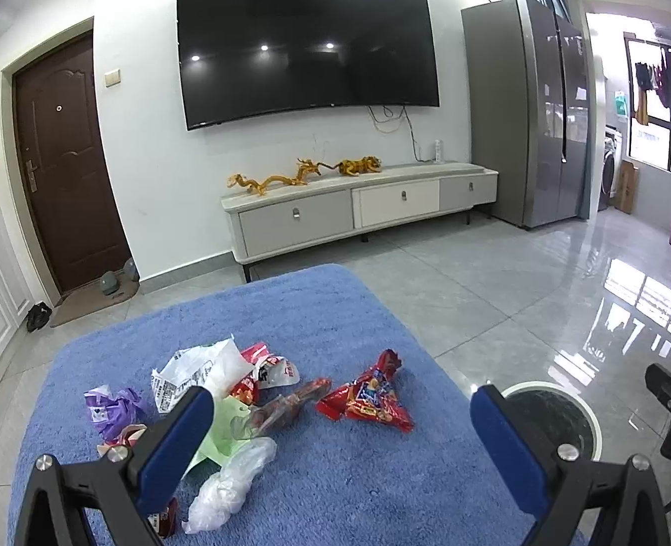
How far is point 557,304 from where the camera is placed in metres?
1.130

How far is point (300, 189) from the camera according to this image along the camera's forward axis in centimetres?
150.6

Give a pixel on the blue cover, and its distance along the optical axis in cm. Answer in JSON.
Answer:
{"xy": [347, 501], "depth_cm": 19.5}

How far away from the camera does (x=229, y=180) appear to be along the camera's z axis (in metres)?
1.437

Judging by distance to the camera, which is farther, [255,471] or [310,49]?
[310,49]

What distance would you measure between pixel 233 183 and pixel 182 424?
1525 millimetres

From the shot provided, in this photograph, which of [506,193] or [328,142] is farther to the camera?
[506,193]

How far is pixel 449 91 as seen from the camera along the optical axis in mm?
1867

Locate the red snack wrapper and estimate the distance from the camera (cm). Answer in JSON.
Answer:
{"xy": [367, 401], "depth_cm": 24.8}

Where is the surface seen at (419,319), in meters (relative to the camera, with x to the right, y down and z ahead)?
(0.329, 0.179, 1.162)

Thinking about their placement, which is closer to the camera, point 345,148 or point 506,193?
point 345,148

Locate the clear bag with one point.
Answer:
[232,486]

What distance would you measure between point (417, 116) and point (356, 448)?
2101 millimetres

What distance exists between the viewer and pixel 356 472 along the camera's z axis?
0.219 metres

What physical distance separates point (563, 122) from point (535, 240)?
0.985 metres

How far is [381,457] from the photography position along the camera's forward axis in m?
0.229

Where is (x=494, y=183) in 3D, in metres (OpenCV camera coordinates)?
(1.155, -0.678, 1.980)

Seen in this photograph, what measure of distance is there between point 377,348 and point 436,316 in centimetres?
88.1

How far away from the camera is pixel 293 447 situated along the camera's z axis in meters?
0.247

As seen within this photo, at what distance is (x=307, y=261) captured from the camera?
1718mm
